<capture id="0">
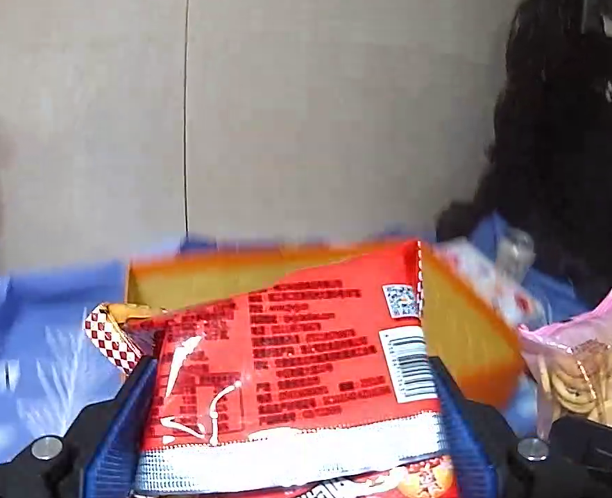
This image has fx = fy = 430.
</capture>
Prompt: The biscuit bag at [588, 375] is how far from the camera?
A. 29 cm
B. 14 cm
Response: B

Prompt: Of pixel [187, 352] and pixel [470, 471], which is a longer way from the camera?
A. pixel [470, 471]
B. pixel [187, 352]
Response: B

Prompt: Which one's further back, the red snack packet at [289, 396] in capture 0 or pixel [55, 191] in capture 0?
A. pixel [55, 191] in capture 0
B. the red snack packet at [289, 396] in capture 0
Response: A

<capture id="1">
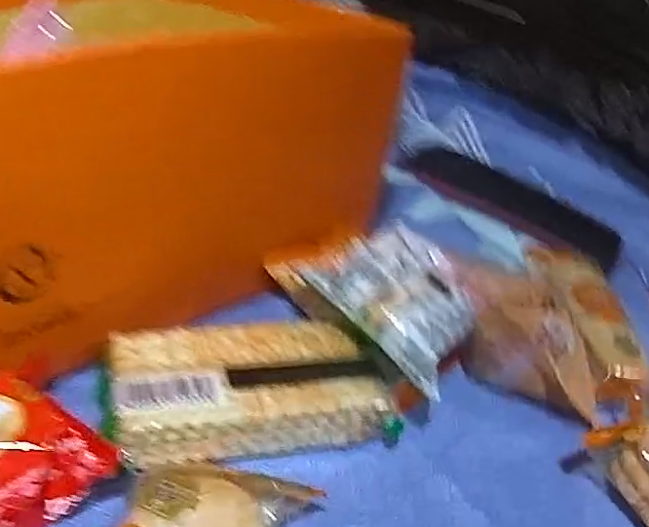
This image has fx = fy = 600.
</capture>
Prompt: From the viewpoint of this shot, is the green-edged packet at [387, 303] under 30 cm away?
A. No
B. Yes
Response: B

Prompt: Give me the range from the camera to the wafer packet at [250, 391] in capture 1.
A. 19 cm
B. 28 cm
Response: A

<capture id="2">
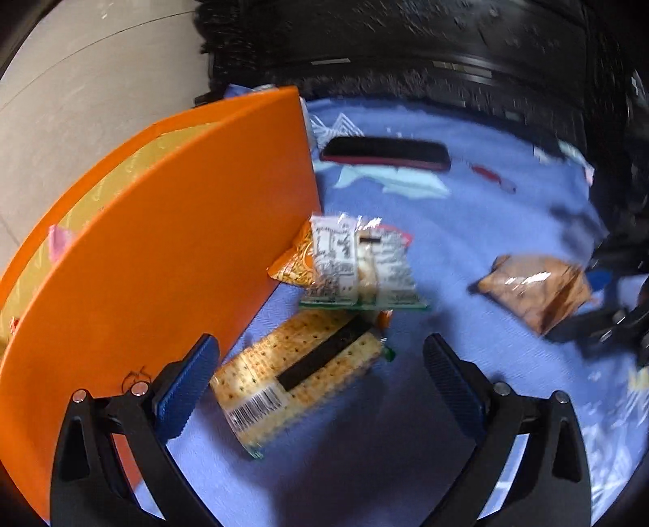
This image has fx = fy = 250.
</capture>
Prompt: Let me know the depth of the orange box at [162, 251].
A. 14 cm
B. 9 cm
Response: B

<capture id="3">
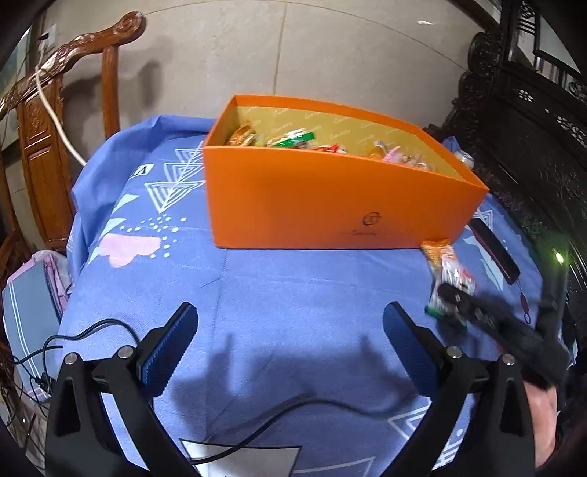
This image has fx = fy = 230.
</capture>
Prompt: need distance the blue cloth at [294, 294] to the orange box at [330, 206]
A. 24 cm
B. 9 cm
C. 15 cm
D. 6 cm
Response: B

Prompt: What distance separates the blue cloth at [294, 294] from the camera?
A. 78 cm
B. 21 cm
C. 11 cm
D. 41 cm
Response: B

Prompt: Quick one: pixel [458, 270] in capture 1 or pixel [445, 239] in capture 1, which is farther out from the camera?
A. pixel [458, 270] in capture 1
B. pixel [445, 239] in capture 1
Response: B

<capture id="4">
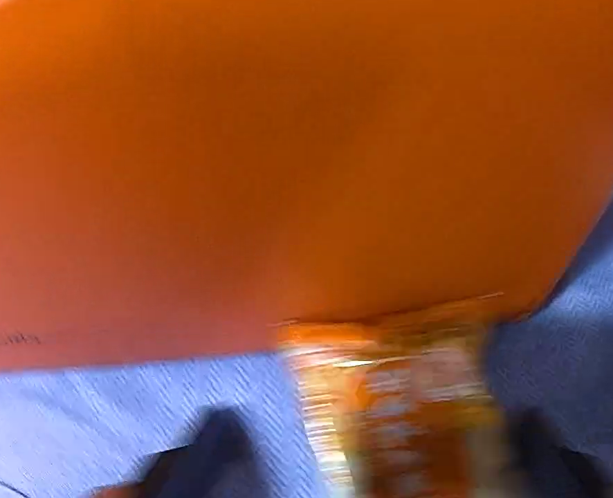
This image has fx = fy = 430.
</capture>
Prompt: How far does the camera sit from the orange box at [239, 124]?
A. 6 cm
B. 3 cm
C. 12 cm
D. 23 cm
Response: A

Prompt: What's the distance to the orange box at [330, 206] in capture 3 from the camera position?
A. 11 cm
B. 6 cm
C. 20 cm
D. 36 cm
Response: C

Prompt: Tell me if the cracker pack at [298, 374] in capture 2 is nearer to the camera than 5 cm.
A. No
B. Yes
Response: A

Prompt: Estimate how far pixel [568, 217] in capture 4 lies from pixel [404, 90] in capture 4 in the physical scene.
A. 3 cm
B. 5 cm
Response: B

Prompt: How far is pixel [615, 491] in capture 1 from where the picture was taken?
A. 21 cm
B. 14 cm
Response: A

